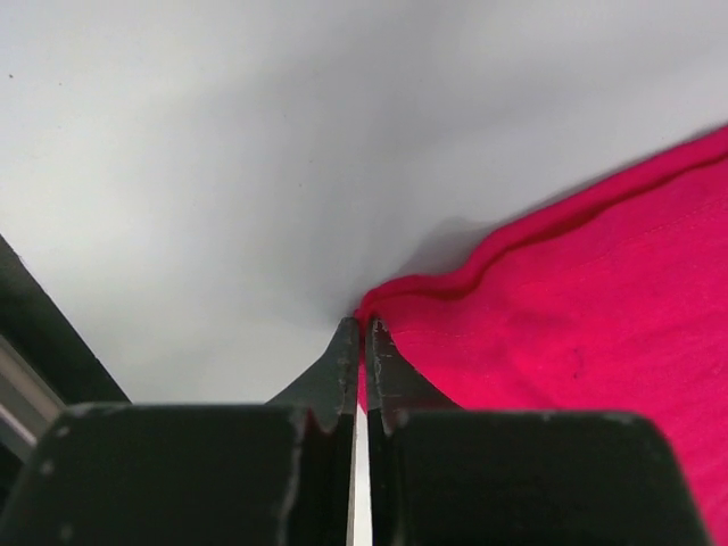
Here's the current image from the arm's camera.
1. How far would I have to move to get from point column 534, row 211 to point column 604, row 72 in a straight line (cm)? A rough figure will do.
4
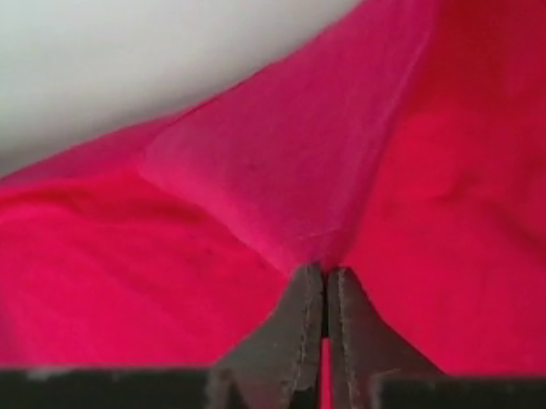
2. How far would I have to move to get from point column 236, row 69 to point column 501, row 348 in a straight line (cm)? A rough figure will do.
21
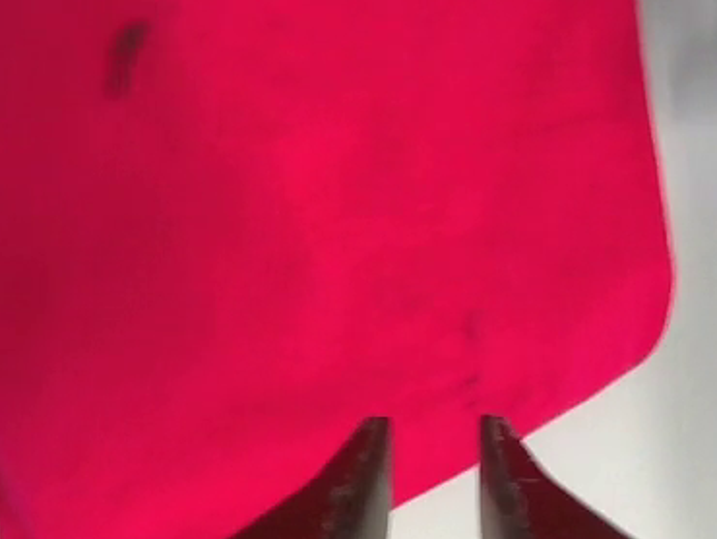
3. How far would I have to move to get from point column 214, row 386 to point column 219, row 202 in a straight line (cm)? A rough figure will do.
5
